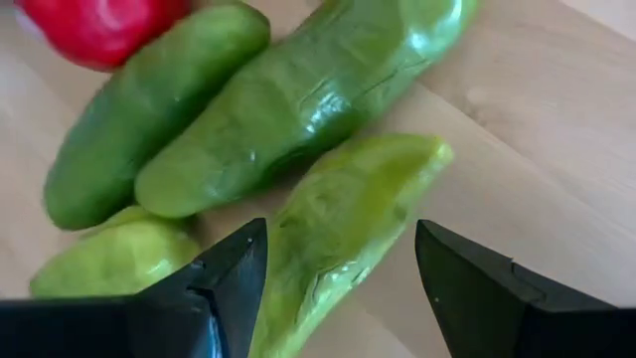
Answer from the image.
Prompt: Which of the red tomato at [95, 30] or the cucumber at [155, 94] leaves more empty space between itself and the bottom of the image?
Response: the red tomato

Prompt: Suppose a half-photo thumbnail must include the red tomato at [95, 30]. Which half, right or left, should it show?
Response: left

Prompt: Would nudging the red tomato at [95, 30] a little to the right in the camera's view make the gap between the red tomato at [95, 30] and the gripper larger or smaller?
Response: smaller

